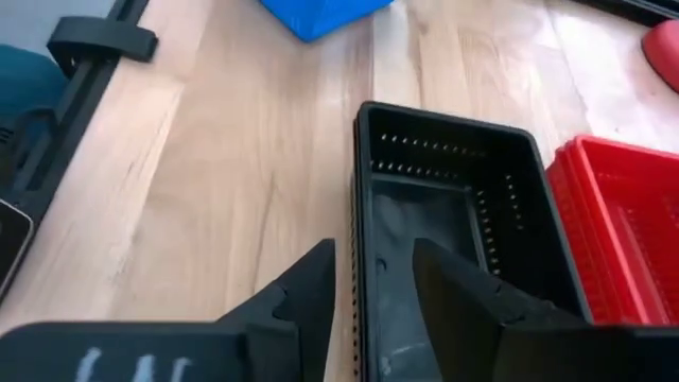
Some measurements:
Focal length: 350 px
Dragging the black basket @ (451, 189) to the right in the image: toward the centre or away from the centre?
away from the centre
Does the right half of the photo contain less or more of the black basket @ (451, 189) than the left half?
more
